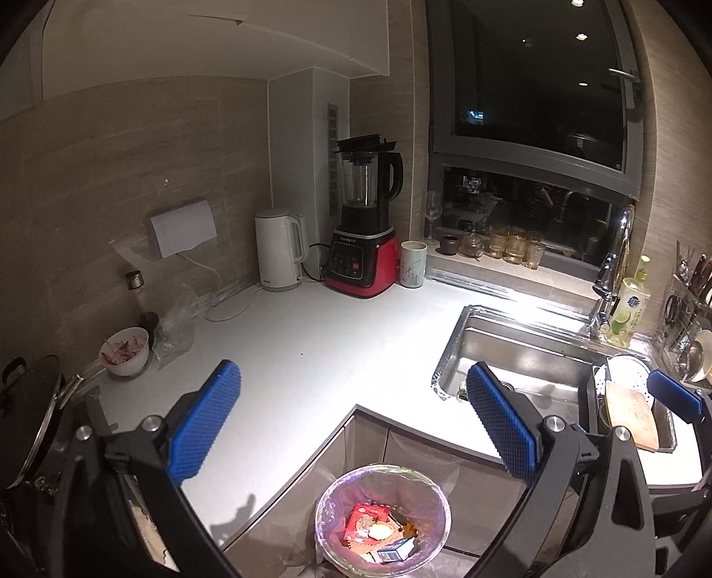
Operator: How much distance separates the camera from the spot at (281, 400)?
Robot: 20.0 inches.
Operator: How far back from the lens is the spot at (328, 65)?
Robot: 24.6 inches.
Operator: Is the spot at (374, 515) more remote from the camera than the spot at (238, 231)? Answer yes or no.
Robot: No.
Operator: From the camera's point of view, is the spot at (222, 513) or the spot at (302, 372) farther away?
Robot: The spot at (302, 372).
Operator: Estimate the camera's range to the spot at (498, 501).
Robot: 16.6 inches.
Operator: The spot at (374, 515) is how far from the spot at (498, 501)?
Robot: 12.0 inches.
